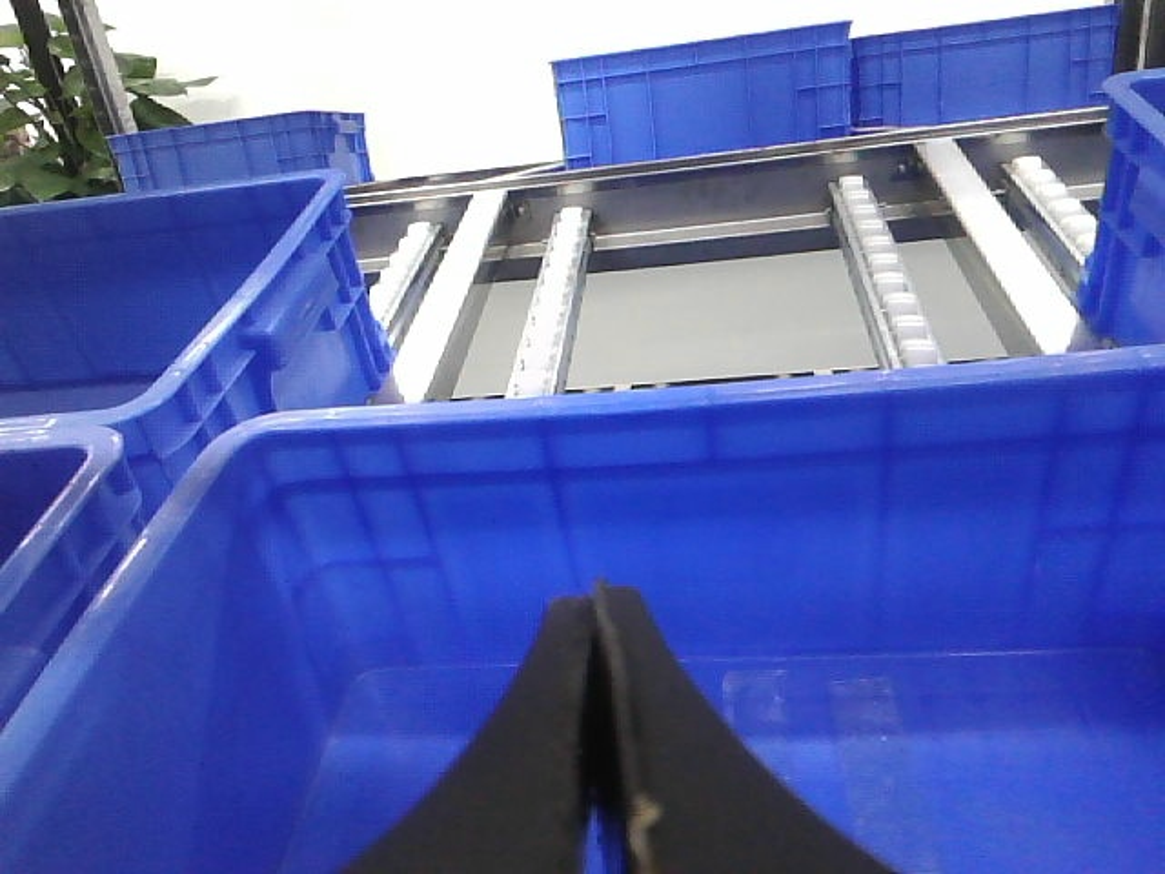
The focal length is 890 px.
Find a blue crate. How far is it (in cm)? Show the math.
Pixel: (758, 90)
Endpoints: (561, 117), (849, 78)
Span in the image = sqrt((849 - 561)^2 + (117 - 78)^2) = 291 px
True span: about 42.8 cm
Depth = focal length * true span / span in the image = 890 * 42.8 / 291 = 130.9 cm
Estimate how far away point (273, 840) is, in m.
0.40
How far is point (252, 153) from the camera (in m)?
1.70
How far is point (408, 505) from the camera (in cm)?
41.0
